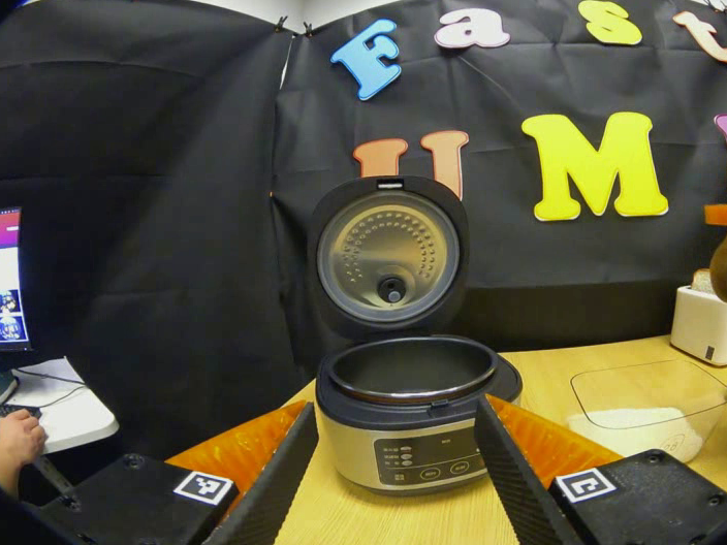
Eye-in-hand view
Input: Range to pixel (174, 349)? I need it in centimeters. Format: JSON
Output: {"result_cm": 76.8}
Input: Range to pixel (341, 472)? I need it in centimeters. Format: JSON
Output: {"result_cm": 28.3}
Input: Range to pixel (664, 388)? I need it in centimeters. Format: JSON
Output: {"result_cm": 33.4}
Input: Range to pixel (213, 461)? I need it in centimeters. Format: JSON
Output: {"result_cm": 8.7}
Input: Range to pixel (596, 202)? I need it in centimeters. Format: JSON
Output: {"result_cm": 56.7}
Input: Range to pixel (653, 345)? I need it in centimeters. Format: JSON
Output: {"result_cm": 51.2}
